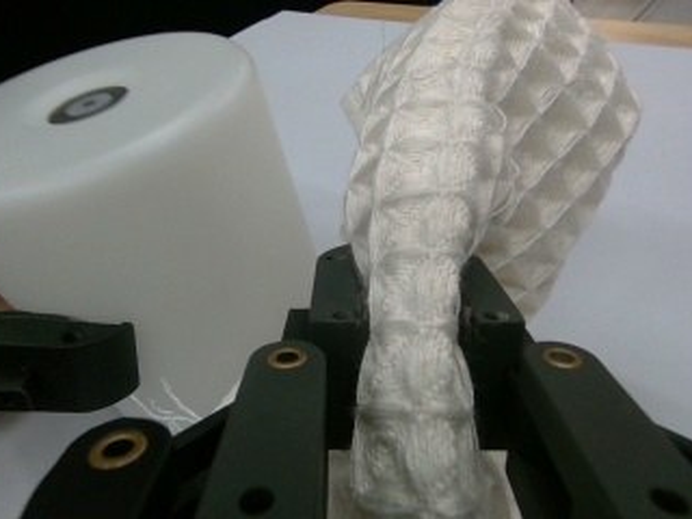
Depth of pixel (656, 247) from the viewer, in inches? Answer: Estimated at 8 inches.
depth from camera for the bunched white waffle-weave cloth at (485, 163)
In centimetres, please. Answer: Its depth is about 8 centimetres.
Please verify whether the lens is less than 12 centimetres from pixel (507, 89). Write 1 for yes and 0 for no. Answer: 1
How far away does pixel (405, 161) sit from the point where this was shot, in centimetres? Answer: I'd say 9 centimetres.
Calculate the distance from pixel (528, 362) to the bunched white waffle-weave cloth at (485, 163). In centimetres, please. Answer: ~4 centimetres
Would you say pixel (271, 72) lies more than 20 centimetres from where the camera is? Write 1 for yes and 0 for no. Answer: 1
